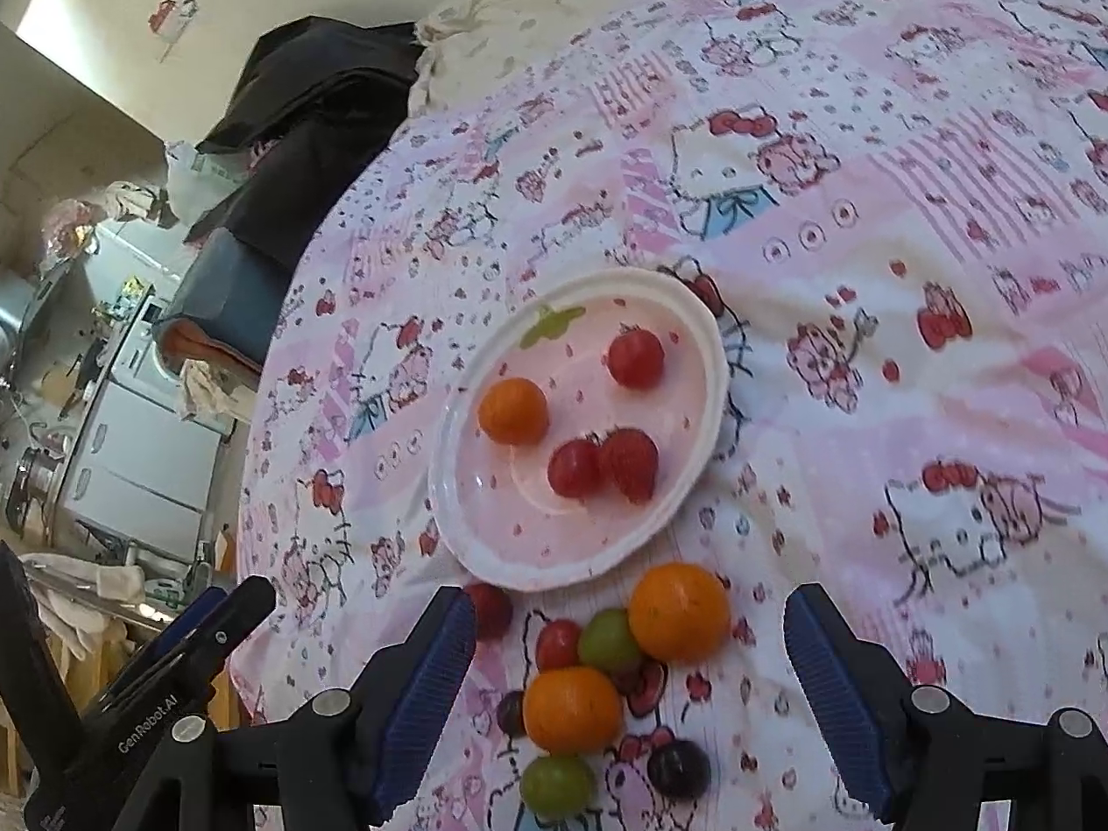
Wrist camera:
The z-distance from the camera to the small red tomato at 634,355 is 294 millimeters.
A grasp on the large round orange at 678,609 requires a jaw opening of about 42 millimeters.
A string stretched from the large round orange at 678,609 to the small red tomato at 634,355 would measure 144 millimeters.
